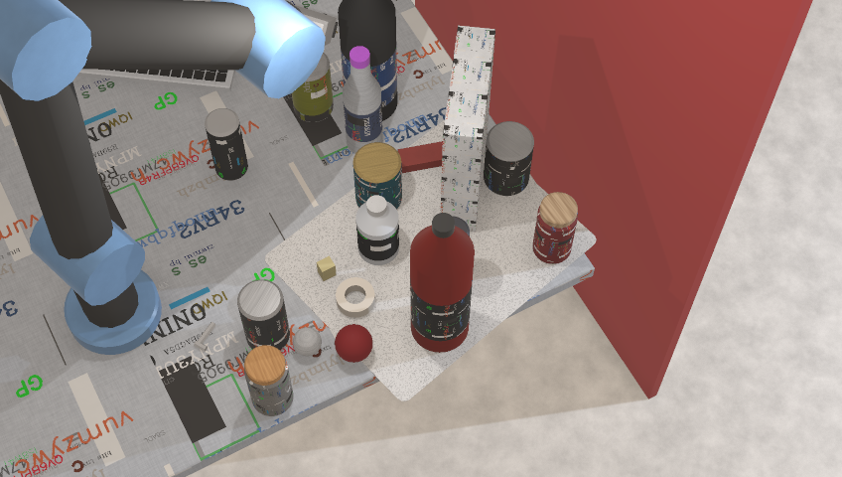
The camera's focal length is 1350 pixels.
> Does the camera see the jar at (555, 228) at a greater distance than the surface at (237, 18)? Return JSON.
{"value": true}
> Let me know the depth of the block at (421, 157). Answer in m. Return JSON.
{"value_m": 2.16}
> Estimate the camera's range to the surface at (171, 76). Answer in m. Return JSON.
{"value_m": 2.25}
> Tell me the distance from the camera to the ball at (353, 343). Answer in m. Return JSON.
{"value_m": 1.96}
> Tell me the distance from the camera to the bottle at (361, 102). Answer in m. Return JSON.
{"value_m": 2.07}
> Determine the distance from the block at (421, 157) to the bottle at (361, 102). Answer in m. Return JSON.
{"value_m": 0.16}
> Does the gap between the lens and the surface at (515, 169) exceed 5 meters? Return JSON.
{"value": false}
